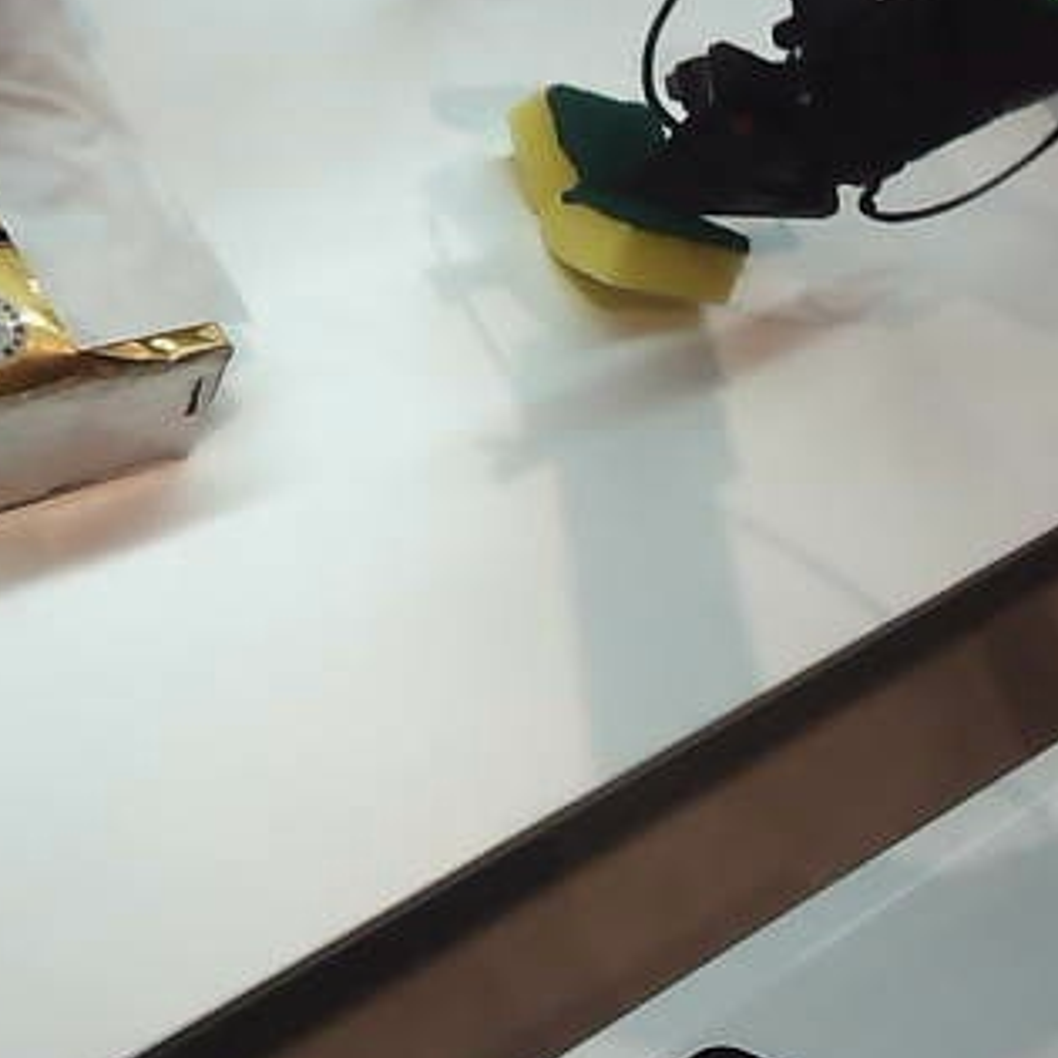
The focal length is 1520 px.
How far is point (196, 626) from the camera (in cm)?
47.3
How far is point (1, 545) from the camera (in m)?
0.464
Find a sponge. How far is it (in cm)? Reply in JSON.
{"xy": [579, 139], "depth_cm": 60.1}
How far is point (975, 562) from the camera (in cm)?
61.3
